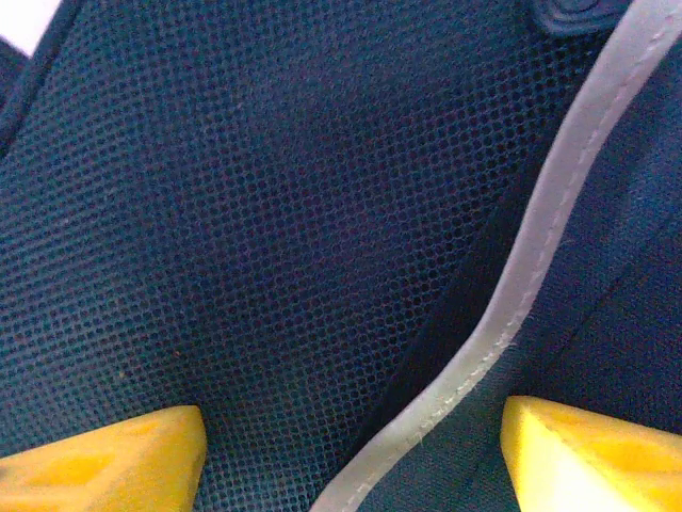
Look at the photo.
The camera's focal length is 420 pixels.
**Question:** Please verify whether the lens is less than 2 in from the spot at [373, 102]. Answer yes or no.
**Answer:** no

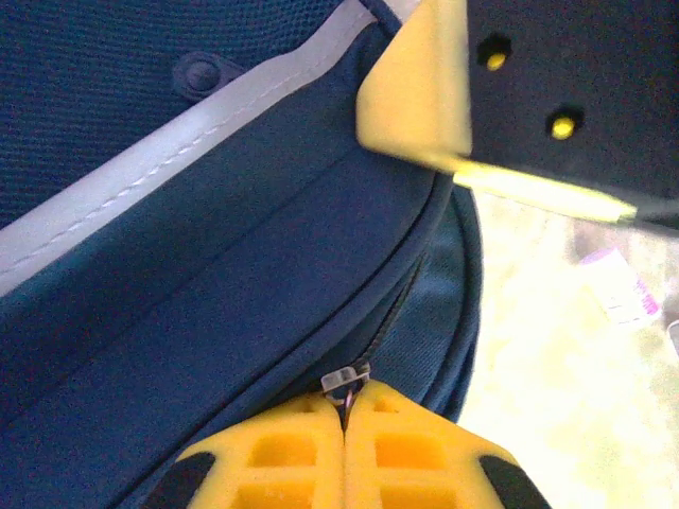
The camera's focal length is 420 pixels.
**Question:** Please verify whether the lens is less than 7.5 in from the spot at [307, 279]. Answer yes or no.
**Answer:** yes

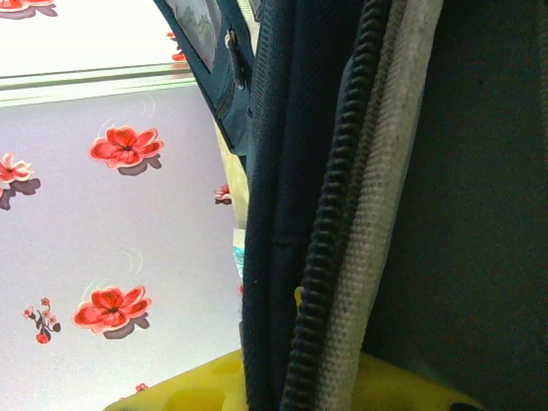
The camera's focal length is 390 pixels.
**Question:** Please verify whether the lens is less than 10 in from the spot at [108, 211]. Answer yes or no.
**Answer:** no

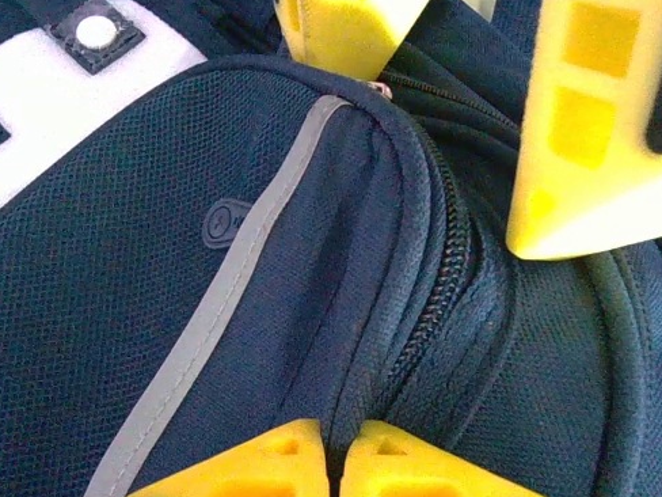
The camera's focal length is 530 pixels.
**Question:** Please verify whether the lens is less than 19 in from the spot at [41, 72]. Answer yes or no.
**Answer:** yes

